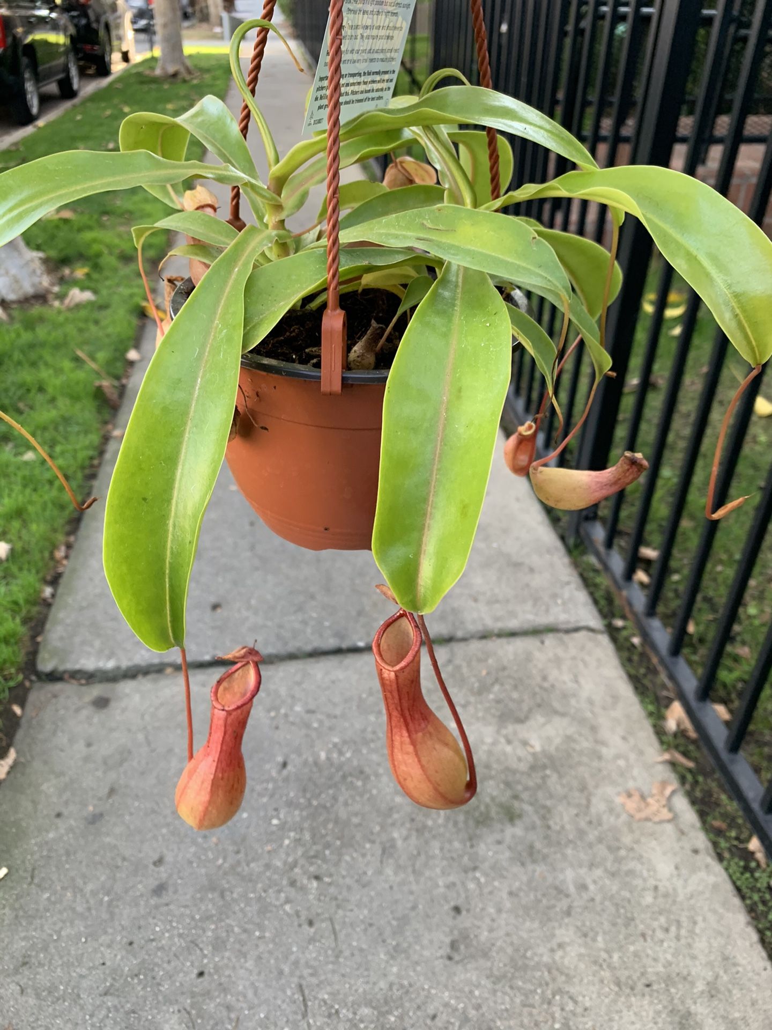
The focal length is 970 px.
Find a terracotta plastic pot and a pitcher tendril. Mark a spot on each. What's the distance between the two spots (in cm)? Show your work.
Terracotta plastic pot: at (308, 450), depth ≈ 52.6 cm
Pitcher tendril: at (720, 451), depth ≈ 48.4 cm
Difference across the image ≈ 20.9 cm
Depth difference = 52.6 − 48.4 = 4.2 cm
Distance = √(difference across the image² + depth difference²) = √(20.9² + 4.2²) = 21.3 cm
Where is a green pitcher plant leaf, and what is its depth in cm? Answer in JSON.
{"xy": [177, 451], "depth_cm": 45.2}
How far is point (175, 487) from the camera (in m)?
0.450
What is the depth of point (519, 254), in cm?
45.3
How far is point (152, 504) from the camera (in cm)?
44.9
